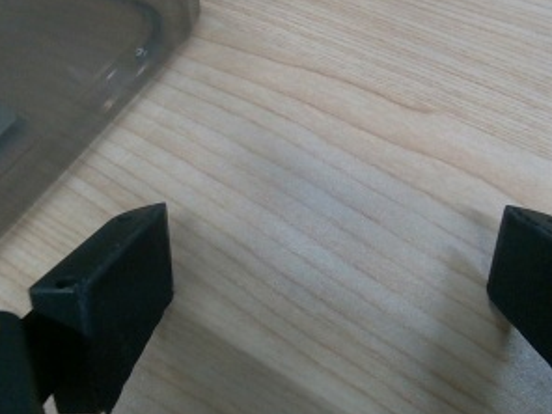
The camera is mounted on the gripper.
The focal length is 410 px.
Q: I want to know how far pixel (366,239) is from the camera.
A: That's 0.106 metres.
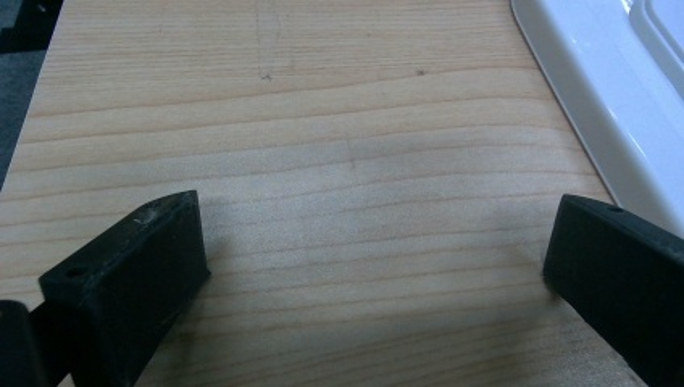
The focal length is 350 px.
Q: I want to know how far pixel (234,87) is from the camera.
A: That's 0.122 metres.
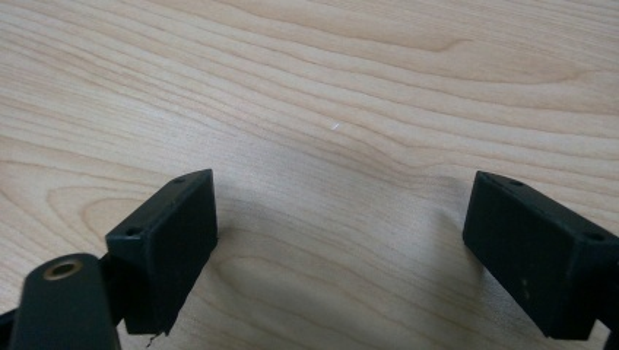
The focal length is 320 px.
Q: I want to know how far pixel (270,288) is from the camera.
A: That's 0.094 metres.
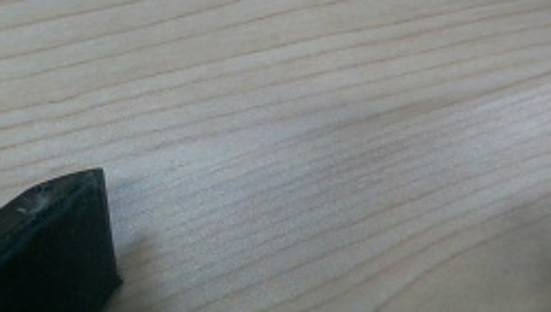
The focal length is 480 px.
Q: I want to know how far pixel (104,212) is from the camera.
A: That's 0.083 metres.
